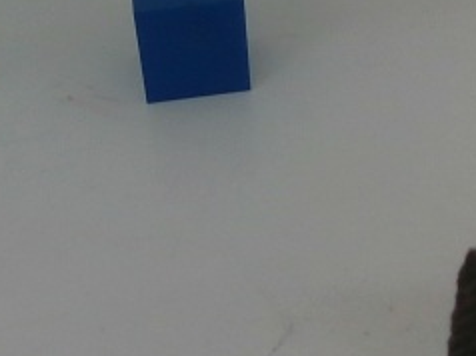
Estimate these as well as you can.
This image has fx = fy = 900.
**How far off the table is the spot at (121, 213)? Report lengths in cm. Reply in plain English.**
Relative to the table, the height of the spot at (121, 213) is 0.0 cm.

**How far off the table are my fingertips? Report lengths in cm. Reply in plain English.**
The fingertips are 15.1 cm off the table.

